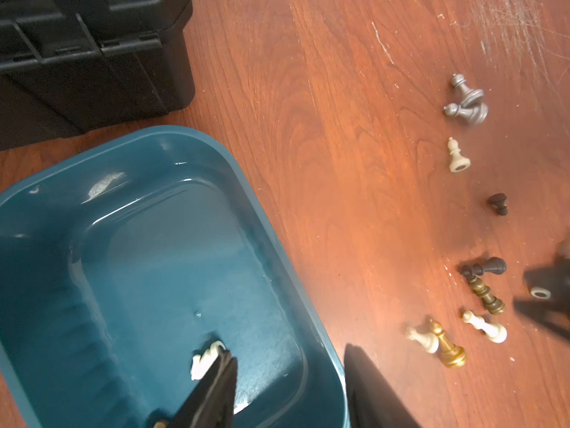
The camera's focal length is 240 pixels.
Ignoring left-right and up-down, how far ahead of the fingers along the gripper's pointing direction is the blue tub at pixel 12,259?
6.3 cm
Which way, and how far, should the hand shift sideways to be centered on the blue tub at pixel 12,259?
Left by 18.0 cm
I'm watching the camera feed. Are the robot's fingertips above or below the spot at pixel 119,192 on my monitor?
Below
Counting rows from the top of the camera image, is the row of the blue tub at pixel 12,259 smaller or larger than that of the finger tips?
Smaller
